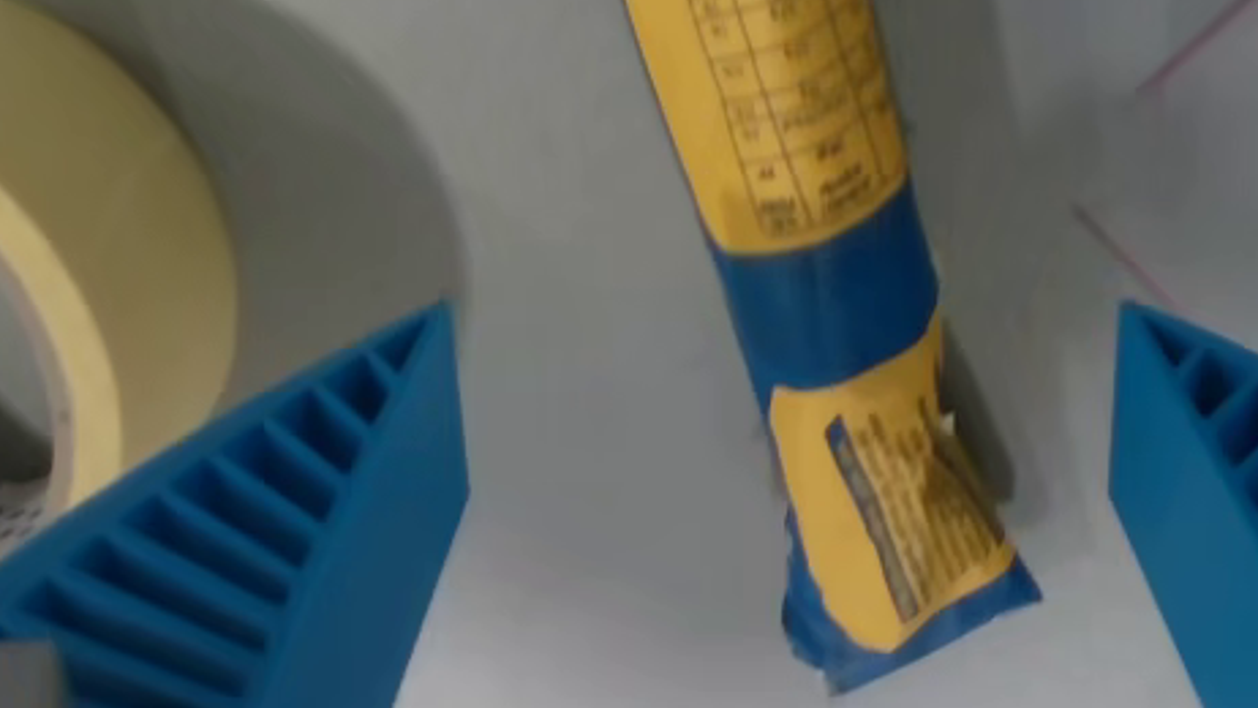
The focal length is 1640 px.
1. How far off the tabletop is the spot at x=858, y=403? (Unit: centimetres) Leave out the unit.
3.2
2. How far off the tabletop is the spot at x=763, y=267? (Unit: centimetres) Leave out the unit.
3.1
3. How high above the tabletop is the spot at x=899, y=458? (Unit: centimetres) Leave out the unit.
3.1
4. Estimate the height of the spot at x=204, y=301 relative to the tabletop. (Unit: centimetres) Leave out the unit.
1.5
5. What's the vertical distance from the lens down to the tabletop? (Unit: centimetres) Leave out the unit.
24.5
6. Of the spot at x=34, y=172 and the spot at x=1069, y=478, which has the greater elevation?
spot at x=34, y=172
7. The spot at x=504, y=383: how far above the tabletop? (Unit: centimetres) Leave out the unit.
0.0
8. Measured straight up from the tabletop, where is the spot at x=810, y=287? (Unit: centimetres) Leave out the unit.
3.3
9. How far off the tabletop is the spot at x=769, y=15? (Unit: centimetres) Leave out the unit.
3.4
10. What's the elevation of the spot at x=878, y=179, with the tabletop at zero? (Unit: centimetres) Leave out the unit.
2.8
